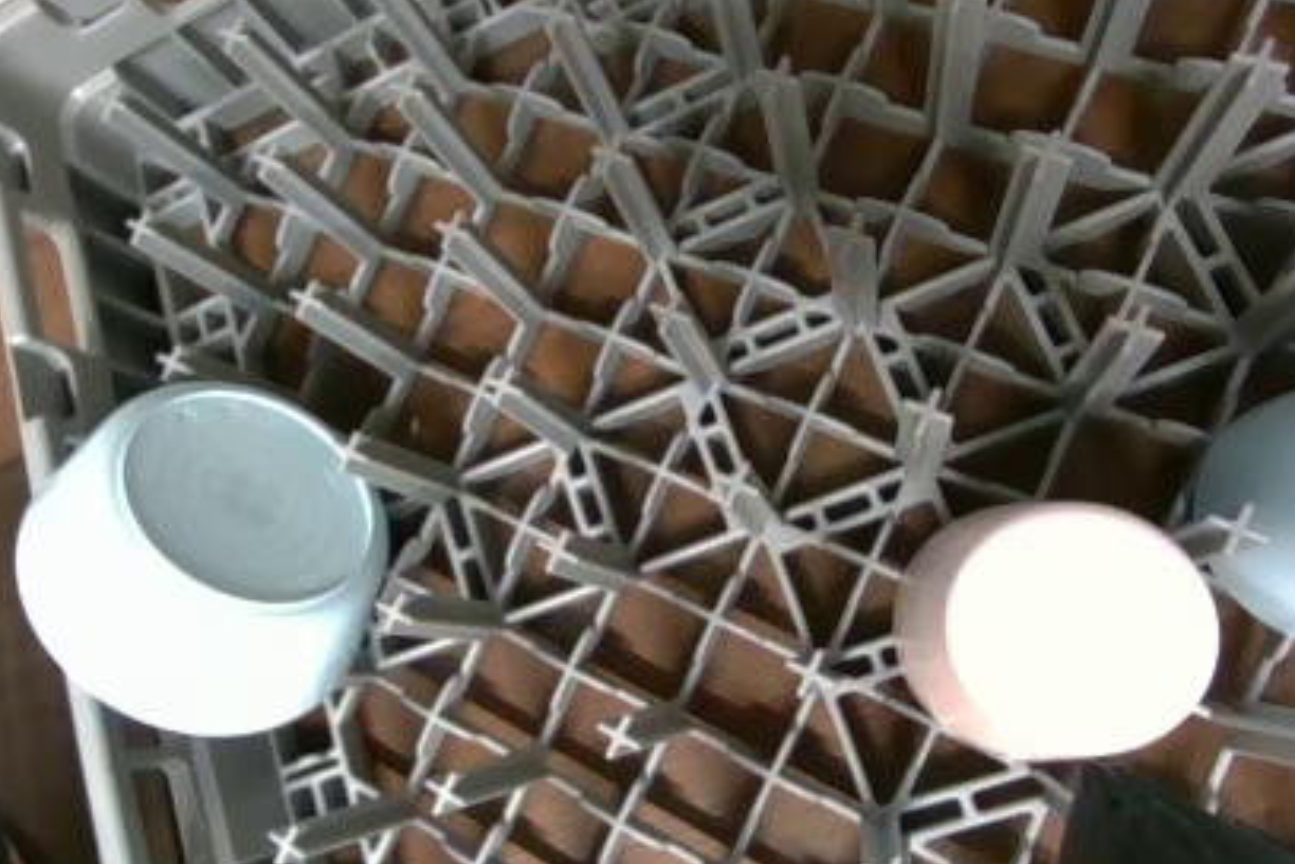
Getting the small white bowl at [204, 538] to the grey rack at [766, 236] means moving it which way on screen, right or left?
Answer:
right
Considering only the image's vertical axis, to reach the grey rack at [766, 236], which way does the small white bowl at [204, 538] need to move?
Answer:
up
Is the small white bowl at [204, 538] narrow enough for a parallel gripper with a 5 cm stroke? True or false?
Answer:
false
